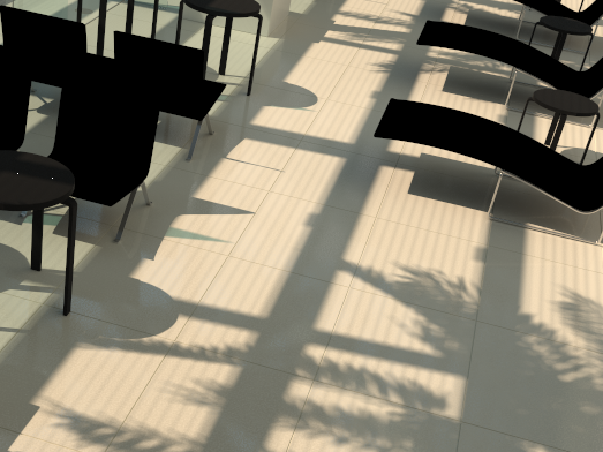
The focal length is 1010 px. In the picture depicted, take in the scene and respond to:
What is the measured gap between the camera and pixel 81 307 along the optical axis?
5.80 metres

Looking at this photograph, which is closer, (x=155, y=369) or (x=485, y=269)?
(x=155, y=369)

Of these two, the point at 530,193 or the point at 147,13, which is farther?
the point at 147,13

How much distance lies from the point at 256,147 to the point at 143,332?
304cm

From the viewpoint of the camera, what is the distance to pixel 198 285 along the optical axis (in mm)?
6266

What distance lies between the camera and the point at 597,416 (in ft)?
18.9

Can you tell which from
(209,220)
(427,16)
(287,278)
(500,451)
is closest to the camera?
(500,451)

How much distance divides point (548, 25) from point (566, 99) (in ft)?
8.03

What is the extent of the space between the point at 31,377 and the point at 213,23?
6795 millimetres

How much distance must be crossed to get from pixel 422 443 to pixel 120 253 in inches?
93.5

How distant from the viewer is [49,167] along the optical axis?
220 inches

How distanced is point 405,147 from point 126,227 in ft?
10.1

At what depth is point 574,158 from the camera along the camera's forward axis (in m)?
9.39

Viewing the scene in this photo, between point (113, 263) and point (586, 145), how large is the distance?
4.74 m

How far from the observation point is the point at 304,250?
6.93 m

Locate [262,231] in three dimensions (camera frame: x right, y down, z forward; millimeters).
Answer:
(-276, 40, 7080)

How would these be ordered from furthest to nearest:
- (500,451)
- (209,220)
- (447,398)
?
(209,220)
(447,398)
(500,451)

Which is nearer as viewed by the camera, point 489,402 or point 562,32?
point 489,402

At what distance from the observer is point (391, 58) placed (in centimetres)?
1119

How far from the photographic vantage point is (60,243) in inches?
253

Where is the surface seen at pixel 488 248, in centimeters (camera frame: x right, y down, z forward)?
(133, 18, 745)

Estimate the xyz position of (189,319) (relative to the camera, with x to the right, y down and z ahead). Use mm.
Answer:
(-657, 551, 5887)

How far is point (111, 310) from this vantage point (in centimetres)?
582
